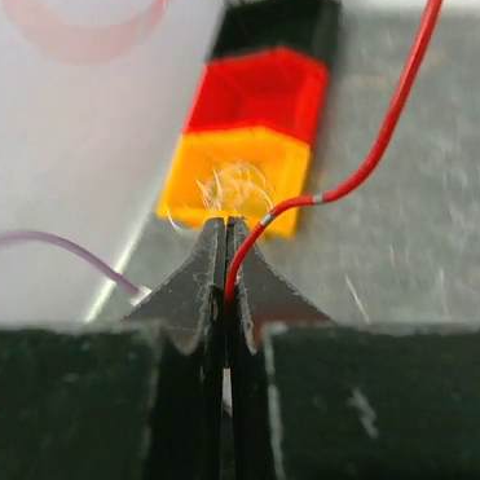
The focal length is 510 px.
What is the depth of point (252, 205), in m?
0.672
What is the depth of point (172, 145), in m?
0.885
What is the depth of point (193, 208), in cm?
70.5
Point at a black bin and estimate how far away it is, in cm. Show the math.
Location: (299, 20)
Edge pixels: (221, 20), (339, 27)
Span in the image = √((339 − 221)² + (27 − 20)²) = 118 px
Actual span ≈ 18.3 cm
Distance from the camera = focal length × actual span ÷ span in the image = 510 × 18.3 ÷ 118 = 79.1 cm
